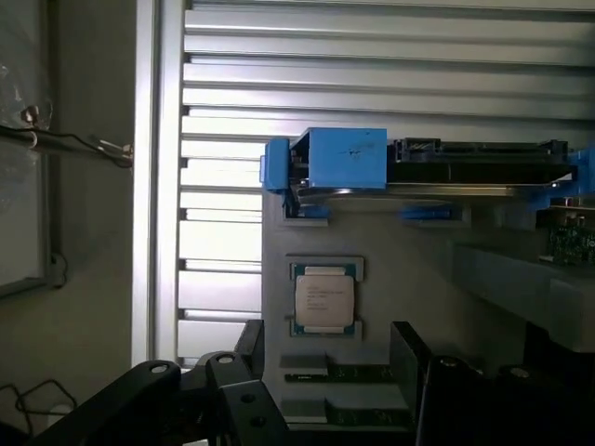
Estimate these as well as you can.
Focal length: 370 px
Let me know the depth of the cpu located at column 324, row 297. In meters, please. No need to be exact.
0.27
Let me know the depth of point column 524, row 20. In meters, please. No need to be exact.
0.27
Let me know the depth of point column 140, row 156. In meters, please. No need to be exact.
0.28
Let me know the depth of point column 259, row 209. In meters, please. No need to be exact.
0.28
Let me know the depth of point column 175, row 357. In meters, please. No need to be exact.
0.29
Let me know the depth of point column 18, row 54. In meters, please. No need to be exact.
0.95
